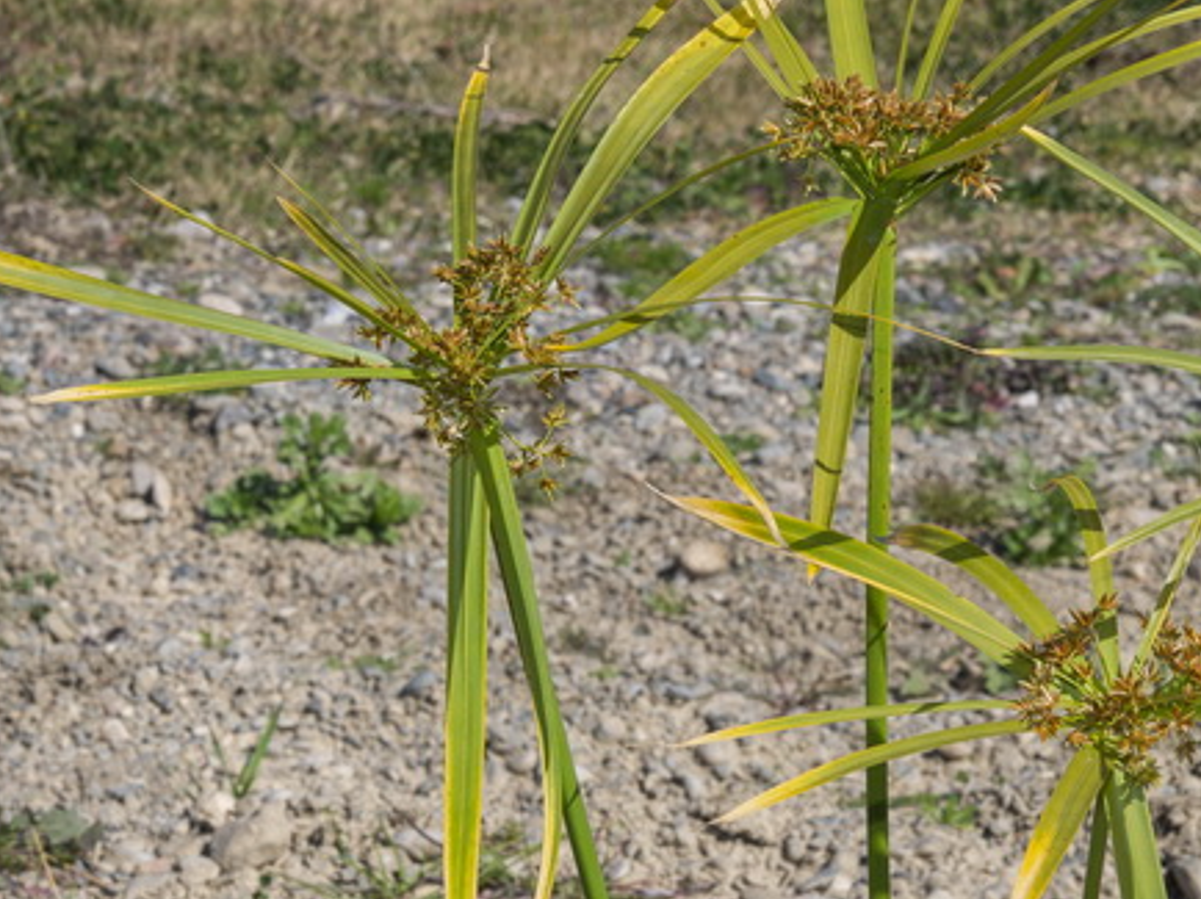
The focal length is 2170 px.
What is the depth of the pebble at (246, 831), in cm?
302.7
